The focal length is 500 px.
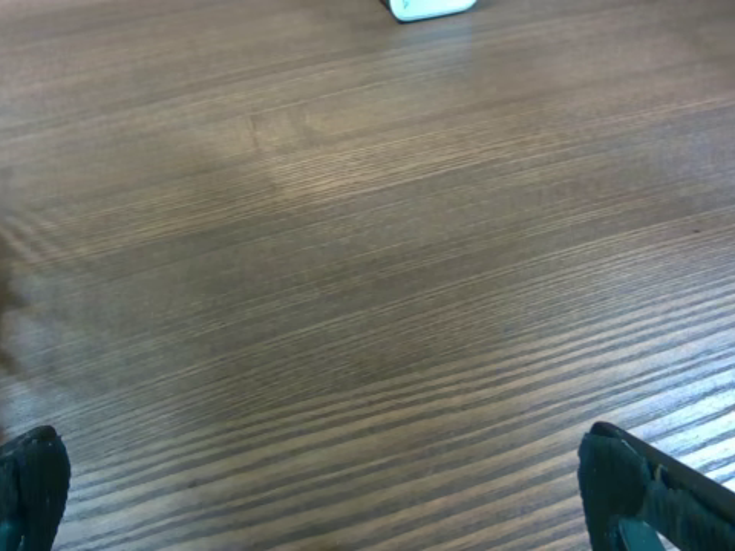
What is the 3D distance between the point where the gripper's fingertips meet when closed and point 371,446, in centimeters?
12.6

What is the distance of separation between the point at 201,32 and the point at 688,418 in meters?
0.448

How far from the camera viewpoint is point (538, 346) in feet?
0.812

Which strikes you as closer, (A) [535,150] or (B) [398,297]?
(B) [398,297]

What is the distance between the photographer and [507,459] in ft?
0.699

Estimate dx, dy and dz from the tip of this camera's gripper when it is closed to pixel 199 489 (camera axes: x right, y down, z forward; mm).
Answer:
(-60, 54, 104)

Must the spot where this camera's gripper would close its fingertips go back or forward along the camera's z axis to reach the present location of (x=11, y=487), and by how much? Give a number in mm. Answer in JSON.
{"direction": "back", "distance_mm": 22}

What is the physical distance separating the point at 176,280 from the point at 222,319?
38 millimetres

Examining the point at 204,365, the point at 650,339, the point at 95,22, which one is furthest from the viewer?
the point at 95,22

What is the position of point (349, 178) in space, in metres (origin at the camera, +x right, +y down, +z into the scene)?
(-0.012, -0.062, 0.317)

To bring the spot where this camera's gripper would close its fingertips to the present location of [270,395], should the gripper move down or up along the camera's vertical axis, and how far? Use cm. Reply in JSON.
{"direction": "down", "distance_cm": 2.1}

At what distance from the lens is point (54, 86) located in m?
0.374

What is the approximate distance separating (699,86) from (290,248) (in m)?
0.339

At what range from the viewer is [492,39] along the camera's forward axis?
0.428 meters

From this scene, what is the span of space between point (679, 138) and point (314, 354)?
0.293 m

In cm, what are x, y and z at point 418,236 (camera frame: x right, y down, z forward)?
(2.9, -2.2, 28.8)

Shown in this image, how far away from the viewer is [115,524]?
0.189 m

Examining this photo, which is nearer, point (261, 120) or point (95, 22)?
point (261, 120)

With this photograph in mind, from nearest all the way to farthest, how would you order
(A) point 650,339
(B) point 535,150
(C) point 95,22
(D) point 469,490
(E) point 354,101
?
(D) point 469,490 → (A) point 650,339 → (B) point 535,150 → (E) point 354,101 → (C) point 95,22

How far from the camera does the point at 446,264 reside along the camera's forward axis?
0.276 meters

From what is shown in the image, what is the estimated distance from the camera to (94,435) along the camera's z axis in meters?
0.209

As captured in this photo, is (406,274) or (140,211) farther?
(140,211)

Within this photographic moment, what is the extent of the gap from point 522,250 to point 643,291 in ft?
0.209

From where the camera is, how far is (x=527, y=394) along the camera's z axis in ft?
0.761

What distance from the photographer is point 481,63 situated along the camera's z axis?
0.404 metres

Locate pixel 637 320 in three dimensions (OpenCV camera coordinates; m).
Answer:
(0.135, 0.023, 0.259)

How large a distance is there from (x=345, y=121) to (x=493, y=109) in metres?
0.108
